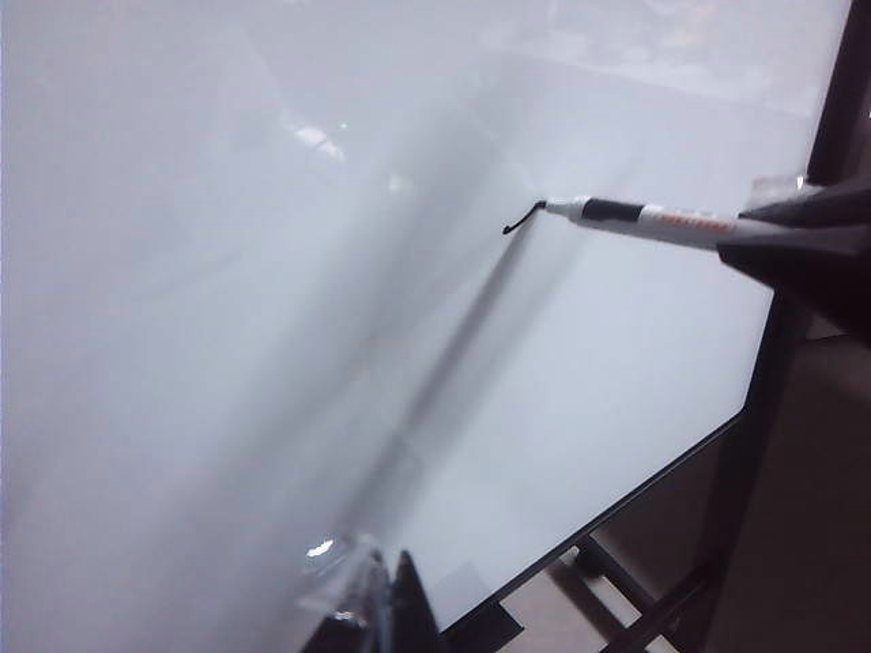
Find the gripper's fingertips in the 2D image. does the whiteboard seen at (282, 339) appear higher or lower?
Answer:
higher
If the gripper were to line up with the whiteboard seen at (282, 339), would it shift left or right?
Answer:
left
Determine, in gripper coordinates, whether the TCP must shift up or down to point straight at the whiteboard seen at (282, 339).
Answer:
down
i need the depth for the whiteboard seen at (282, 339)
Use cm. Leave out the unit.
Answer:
26.7
